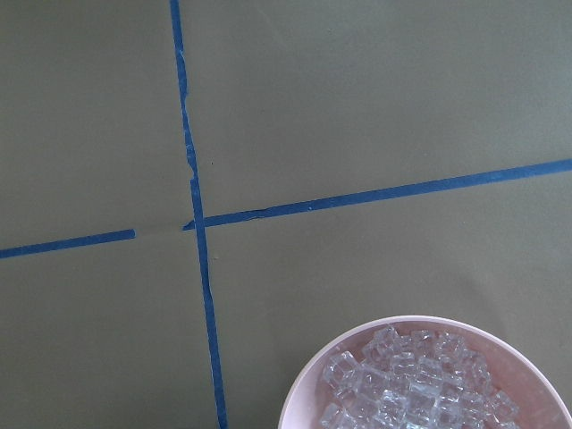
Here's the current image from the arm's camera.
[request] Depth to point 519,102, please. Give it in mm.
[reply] Maybe 368 millimeters.
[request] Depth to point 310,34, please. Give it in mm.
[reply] Maybe 406 millimeters.
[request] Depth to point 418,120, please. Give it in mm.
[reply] Maybe 383 millimeters.
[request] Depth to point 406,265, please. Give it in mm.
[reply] Maybe 380 millimeters.
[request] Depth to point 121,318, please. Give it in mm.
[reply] Maybe 431 millimeters.
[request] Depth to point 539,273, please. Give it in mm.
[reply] Maybe 359 millimeters.
